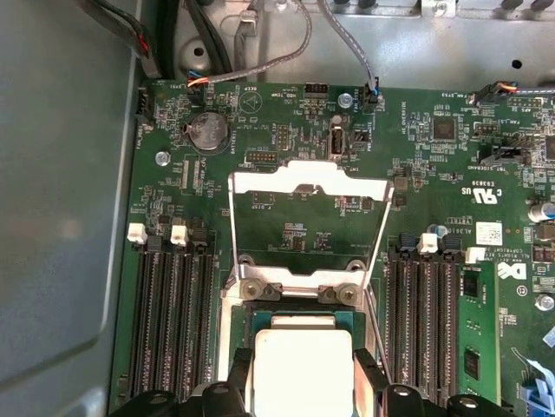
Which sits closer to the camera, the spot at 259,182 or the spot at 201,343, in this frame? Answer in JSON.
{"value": "spot at 259,182"}
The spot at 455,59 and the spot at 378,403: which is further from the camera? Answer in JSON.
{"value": "spot at 455,59"}
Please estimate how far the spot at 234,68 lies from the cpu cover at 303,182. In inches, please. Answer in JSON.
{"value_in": 4.4}
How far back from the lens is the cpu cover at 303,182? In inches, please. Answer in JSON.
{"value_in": 5.0}
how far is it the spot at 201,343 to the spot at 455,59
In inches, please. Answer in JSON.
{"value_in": 8.3}
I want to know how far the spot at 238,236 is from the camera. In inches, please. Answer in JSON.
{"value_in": 6.9}
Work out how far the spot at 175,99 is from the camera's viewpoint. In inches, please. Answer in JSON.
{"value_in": 7.3}
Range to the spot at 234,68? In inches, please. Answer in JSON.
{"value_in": 8.0}
